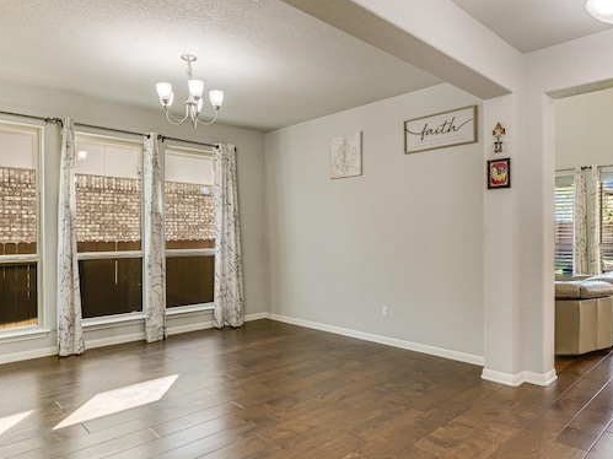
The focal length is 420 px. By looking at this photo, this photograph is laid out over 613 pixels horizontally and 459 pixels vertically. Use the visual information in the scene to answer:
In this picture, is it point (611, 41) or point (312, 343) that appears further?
point (312, 343)

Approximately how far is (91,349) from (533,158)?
194 inches

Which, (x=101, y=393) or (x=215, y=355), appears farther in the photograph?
(x=215, y=355)

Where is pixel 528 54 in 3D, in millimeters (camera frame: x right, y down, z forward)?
(1853, -1457, 3430)

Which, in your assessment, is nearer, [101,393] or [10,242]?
[101,393]

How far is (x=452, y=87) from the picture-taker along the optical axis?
4.14 metres

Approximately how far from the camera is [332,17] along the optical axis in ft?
7.30

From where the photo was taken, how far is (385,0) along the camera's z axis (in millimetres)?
2237

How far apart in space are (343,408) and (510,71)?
2.91 meters

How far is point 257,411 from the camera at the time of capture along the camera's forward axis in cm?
306

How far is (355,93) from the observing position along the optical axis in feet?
15.1

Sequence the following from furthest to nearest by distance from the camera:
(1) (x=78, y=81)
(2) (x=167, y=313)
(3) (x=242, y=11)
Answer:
(2) (x=167, y=313), (1) (x=78, y=81), (3) (x=242, y=11)

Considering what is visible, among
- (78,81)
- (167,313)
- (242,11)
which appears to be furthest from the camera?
(167,313)

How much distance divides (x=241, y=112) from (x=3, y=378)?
11.9 ft

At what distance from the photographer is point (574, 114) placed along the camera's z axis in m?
7.54

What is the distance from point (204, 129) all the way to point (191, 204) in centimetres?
103

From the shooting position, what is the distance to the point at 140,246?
5.48 metres

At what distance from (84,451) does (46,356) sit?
2.52 metres

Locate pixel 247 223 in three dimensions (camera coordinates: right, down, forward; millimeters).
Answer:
(-850, -79, 6298)

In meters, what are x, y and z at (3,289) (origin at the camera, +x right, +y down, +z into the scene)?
(-3.15, 0.62, 4.65)

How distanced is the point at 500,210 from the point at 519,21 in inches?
56.2

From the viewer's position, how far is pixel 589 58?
3080mm

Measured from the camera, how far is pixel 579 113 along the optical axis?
747 centimetres
